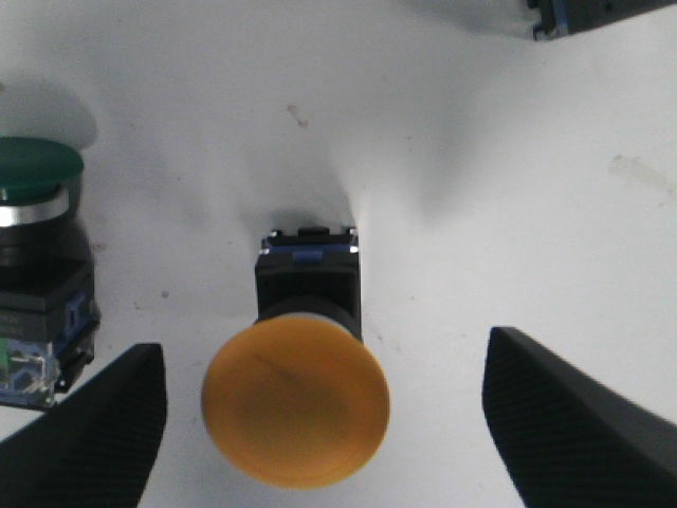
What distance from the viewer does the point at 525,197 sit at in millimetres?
174

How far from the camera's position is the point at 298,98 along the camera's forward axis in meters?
0.167

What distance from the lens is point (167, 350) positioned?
0.635 ft

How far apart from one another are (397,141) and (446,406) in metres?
0.102

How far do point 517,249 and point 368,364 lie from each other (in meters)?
0.095

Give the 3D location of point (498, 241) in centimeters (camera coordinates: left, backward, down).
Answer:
(-5.5, -17.8, 0.4)

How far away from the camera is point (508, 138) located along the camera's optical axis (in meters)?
0.169

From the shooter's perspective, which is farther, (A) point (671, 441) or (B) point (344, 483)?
(B) point (344, 483)

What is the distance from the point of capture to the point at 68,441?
7.2cm

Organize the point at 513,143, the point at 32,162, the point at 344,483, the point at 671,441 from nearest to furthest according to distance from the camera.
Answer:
the point at 671,441 → the point at 32,162 → the point at 513,143 → the point at 344,483

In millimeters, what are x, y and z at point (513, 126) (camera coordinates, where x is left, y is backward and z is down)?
(-56, -168, -34)

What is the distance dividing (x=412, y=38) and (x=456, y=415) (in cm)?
13.6

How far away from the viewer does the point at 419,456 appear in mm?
203

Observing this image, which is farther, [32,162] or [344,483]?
[344,483]

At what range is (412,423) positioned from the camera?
199 millimetres

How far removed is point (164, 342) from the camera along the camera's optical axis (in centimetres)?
19.3

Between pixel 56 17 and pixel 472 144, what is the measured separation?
0.138 meters

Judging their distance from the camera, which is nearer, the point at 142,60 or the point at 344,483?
the point at 142,60

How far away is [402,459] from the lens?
0.667 ft

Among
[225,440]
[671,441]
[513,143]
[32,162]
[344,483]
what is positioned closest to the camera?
[671,441]

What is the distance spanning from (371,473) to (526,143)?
13.8 centimetres

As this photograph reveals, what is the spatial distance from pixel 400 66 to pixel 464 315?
0.089 metres

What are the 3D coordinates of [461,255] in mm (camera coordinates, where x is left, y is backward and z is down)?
(-43, -180, 9)
